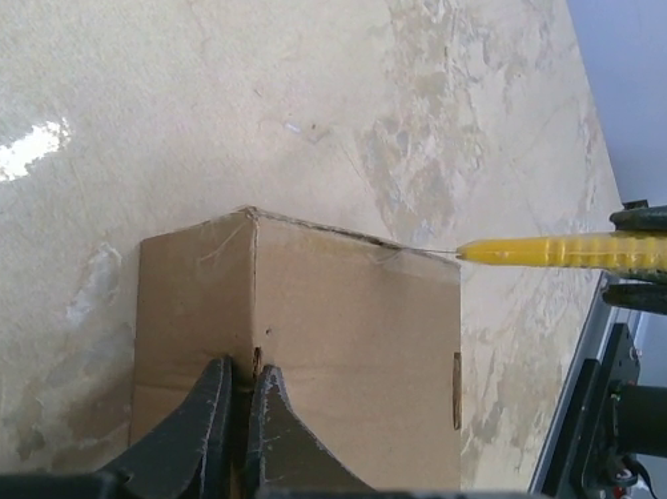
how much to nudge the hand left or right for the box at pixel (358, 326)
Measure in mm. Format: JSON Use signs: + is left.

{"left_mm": -36}

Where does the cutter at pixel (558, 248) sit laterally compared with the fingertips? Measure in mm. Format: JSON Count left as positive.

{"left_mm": -86}

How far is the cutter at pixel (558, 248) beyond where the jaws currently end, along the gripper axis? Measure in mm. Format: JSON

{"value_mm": 21}

